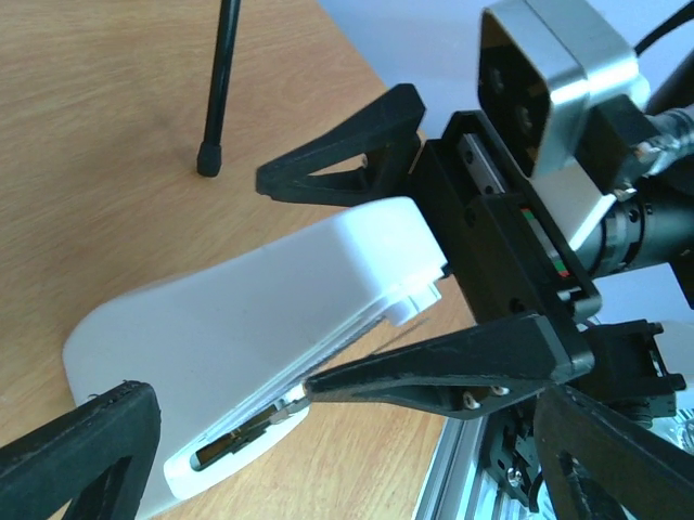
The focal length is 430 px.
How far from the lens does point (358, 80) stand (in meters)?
0.562

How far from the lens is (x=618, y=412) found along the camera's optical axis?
34.8 cm

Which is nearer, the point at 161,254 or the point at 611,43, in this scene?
the point at 611,43

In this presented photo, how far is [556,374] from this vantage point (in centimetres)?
12.7

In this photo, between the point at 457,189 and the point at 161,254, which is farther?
the point at 161,254

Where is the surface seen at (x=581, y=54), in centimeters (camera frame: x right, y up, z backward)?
(6.0, 5.1, -10.7)

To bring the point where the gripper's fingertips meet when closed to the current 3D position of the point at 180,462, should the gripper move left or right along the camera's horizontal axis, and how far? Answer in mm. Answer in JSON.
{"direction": "left", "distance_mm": 67}

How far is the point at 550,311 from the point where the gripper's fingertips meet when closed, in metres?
0.080

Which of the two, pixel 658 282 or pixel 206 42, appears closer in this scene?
pixel 206 42

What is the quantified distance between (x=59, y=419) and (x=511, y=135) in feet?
0.464

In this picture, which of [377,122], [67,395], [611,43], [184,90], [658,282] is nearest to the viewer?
[611,43]

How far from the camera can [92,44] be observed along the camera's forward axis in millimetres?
323

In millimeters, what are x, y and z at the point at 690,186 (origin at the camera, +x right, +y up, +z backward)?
(137, 28, -166)

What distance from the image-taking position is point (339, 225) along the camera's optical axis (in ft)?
0.422

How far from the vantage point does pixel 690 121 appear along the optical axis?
0.355ft

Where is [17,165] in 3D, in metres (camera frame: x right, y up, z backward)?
(-0.196, 0.055, -0.252)

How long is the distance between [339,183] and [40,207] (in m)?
0.183

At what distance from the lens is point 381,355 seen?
0.448 ft

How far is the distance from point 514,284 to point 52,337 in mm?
232

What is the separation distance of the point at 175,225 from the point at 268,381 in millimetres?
194

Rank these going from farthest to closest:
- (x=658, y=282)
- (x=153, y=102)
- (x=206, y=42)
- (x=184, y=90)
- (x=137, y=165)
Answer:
(x=658, y=282), (x=206, y=42), (x=184, y=90), (x=153, y=102), (x=137, y=165)

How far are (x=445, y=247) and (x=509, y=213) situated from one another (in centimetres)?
4.6

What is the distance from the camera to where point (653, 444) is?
0.068 metres

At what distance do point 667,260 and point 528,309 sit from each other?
0.360 ft

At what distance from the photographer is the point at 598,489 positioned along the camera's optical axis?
0.250 feet

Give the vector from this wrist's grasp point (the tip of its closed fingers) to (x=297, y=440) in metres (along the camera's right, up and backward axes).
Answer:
(-0.032, -0.091, -0.192)

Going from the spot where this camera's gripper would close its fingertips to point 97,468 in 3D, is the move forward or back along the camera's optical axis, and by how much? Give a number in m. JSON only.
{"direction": "back", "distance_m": 0.022}
